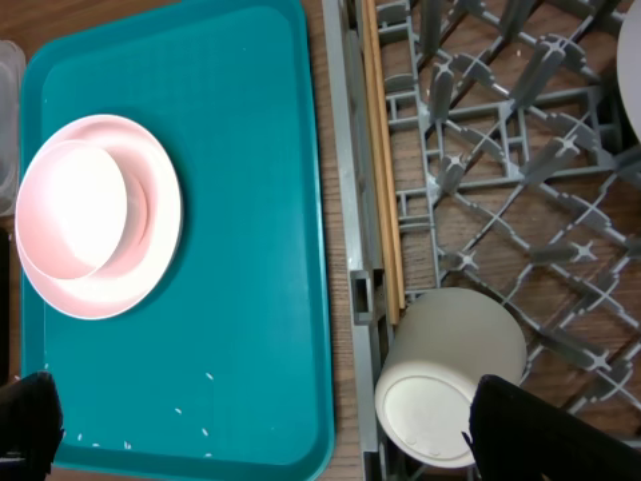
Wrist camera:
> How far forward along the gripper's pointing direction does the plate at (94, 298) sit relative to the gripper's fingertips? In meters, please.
0.262 metres.
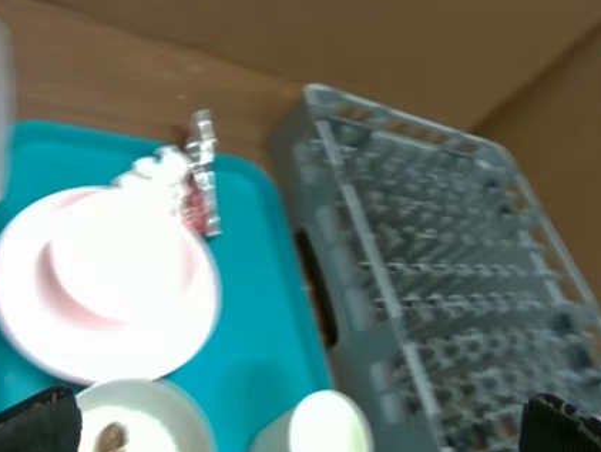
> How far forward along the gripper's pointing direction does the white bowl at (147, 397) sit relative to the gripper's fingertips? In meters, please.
0.196 metres.
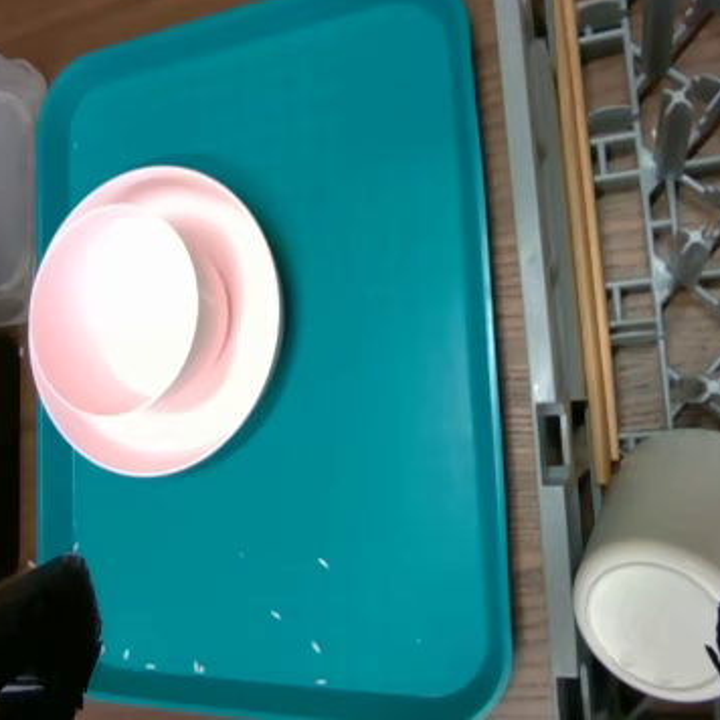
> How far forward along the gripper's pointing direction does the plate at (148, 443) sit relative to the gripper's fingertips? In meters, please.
0.262 metres.
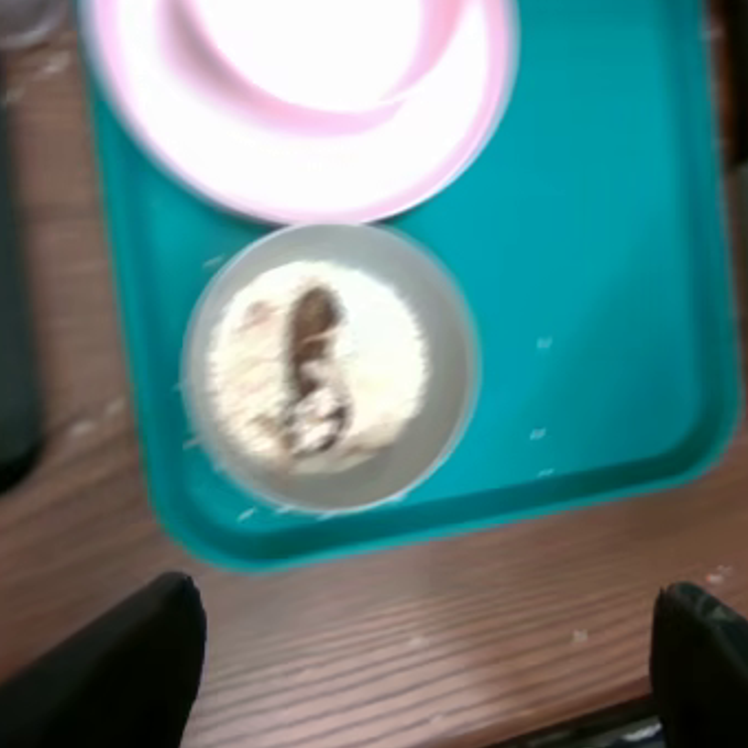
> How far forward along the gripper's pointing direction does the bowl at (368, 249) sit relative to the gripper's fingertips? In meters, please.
0.233 metres.
